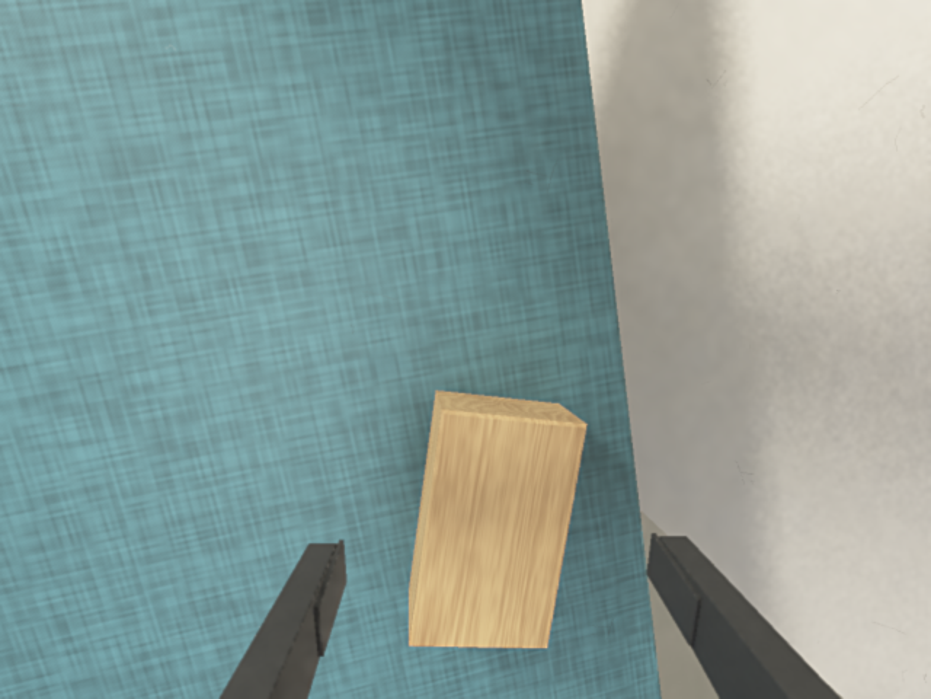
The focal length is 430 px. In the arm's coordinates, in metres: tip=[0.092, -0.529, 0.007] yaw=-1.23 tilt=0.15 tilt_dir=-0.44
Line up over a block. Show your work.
Block: at (492, 522)
Going straight down, the gripper lands at: (470, 475)
Gap right in the image ≈ 0.007 m
Gap up in the image ≈ -0.016 m
Image right, in the arm's axes = (cos(yaw), sin(yaw)) = (cos(-1.23), sin(-1.23)) = (0.334, -0.942)
Image up, in the arm's axes = (-sin(yaw), cos(yaw)) = (0.942, 0.334)
Move = gap right · image right + gap up · image up = 0.007 · (0.334, -0.942) + (-0.016) · (0.942, 0.334) = (-0.013, -0.012) m
New position = tip + move = (0.092, -0.529) + (-0.013, -0.012) = (0.079, -0.541) m
Length of the move = √((-0.013)² + (-0.012)²) = 0.018 m
Lined up before moving (within 0.02 m)? 0.018 < 0.02, so yes
